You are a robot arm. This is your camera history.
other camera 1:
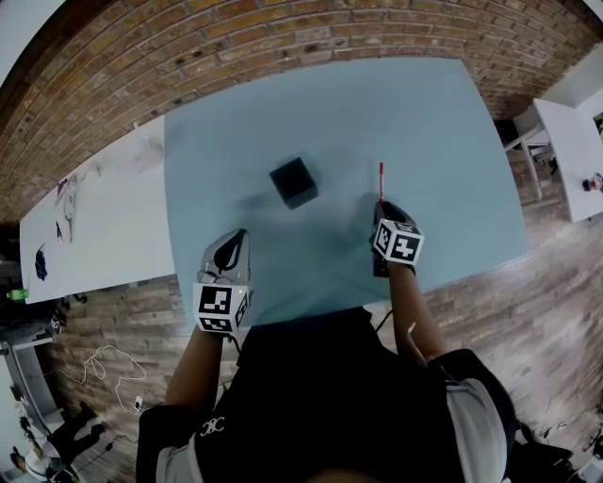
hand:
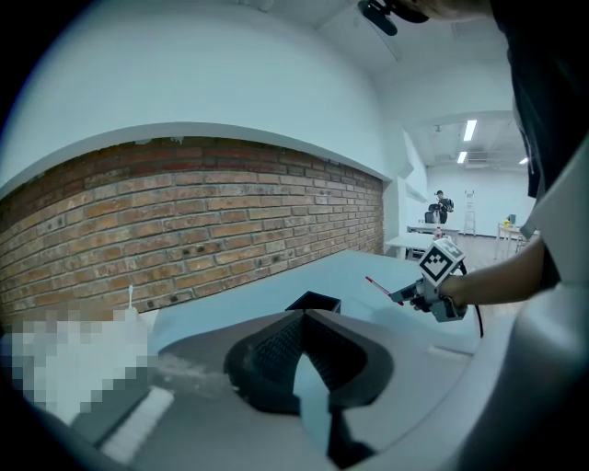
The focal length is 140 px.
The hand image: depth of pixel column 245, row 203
Roughly 0.580 meters
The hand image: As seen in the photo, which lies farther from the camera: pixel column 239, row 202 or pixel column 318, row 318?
Pixel column 239, row 202
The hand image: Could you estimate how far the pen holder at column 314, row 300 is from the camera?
Roughly 0.303 meters
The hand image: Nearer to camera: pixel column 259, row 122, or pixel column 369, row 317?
Pixel column 369, row 317
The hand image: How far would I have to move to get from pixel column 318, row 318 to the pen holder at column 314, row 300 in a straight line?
Roughly 0.231 meters
